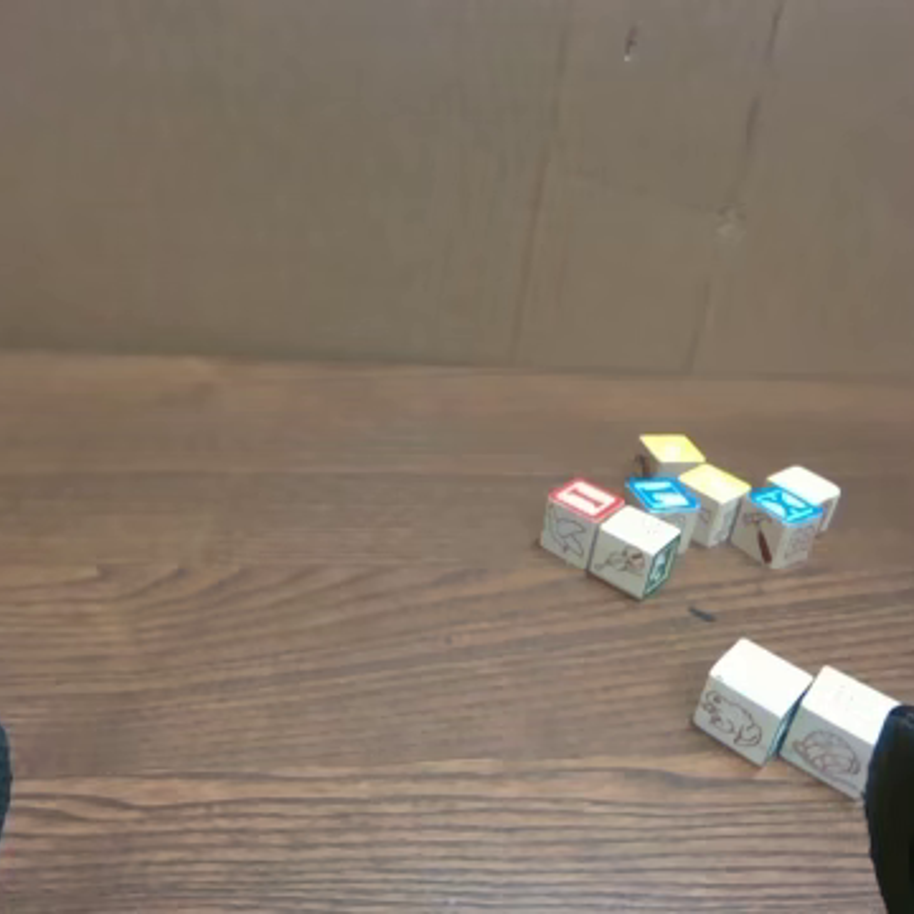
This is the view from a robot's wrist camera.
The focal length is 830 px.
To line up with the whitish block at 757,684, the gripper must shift right.
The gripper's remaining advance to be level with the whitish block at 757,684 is 17 cm.
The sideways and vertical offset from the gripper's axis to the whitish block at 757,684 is 13 cm to the right and 14 cm down.
